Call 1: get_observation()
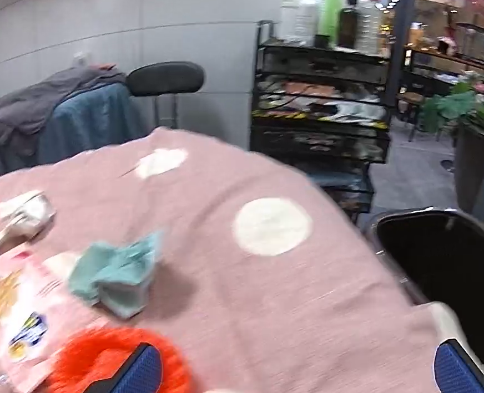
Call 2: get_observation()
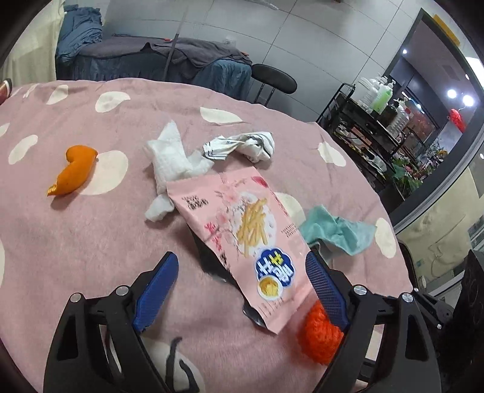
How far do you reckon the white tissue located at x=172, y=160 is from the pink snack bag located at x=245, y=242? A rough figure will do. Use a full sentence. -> The white tissue located at x=172, y=160 and the pink snack bag located at x=245, y=242 are 8 centimetres apart.
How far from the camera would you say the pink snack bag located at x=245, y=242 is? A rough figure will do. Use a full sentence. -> The depth at the pink snack bag located at x=245, y=242 is 13 centimetres.
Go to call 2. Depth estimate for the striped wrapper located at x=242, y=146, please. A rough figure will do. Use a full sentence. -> The depth at the striped wrapper located at x=242, y=146 is 20 centimetres.
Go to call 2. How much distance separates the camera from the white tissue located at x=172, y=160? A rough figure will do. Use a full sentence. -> The white tissue located at x=172, y=160 has a depth from the camera of 14 centimetres.
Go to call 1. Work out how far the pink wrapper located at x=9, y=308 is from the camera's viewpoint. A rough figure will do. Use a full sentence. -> The pink wrapper located at x=9, y=308 has a depth from the camera of 21 centimetres.
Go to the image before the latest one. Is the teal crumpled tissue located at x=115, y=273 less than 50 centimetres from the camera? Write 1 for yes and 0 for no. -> 1
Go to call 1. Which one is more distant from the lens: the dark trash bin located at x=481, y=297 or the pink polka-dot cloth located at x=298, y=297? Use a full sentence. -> Of the pair the dark trash bin located at x=481, y=297 and the pink polka-dot cloth located at x=298, y=297, the one farther out is the dark trash bin.
